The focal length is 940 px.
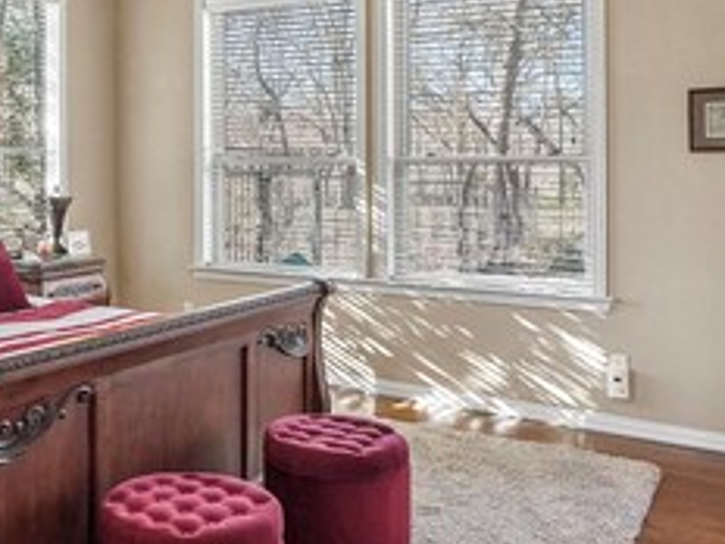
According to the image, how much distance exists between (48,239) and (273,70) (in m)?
1.73

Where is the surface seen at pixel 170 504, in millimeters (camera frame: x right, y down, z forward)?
(-519, 610, 2523)

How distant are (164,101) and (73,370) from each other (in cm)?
372

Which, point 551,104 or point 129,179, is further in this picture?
point 129,179

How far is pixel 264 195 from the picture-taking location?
229 inches

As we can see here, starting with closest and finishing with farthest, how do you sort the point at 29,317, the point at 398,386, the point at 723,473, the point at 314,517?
1. the point at 314,517
2. the point at 29,317
3. the point at 723,473
4. the point at 398,386

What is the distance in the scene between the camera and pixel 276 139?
226 inches

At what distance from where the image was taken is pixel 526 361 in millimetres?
5225

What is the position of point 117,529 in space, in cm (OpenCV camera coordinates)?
(-63, 65, 238)

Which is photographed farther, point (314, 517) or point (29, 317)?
point (29, 317)

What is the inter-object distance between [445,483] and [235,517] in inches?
70.5

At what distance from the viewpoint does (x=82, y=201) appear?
19.2ft

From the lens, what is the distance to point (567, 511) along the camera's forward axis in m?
3.95

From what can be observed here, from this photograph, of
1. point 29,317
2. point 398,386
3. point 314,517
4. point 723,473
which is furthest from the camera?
point 398,386

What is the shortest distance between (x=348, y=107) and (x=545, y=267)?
1.38m

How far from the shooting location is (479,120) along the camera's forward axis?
5251mm

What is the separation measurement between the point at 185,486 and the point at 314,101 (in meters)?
3.38

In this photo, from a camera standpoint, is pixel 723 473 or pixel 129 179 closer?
pixel 723 473

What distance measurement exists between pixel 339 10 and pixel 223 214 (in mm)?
1459

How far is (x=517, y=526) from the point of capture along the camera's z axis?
3757mm

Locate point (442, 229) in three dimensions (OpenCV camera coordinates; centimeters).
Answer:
(40, -25, 541)

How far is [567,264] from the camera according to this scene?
5170 millimetres

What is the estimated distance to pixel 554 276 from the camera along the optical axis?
5.19m
